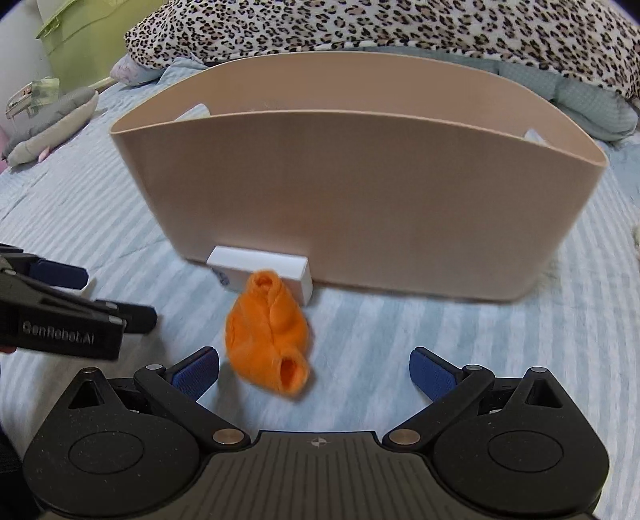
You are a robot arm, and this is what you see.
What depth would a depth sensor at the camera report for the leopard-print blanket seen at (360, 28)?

17.8 in.

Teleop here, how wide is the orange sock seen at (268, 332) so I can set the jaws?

1.7 in.

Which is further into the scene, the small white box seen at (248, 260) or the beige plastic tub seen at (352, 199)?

The small white box.

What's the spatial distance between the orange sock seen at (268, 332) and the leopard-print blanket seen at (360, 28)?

25.2 in.

